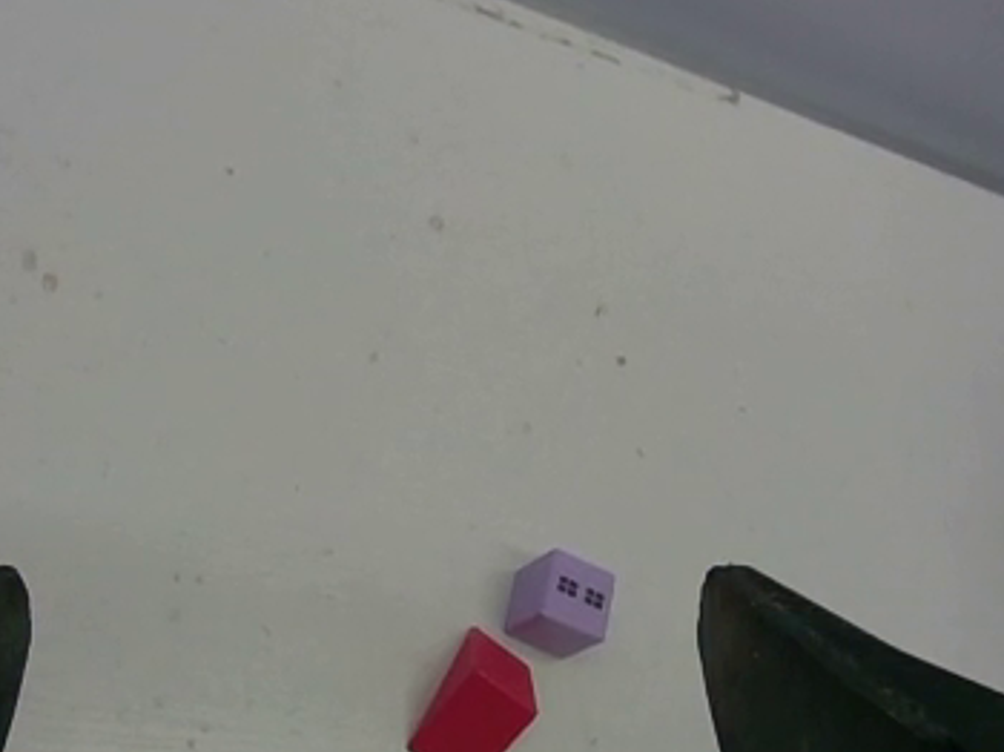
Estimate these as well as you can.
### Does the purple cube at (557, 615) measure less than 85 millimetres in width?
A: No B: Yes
B: Yes

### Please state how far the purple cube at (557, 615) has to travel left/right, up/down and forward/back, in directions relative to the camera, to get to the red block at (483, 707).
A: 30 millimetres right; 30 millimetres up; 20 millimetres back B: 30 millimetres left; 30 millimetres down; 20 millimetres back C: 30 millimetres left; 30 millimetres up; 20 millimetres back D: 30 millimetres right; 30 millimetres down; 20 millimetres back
B: 30 millimetres left; 30 millimetres down; 20 millimetres back

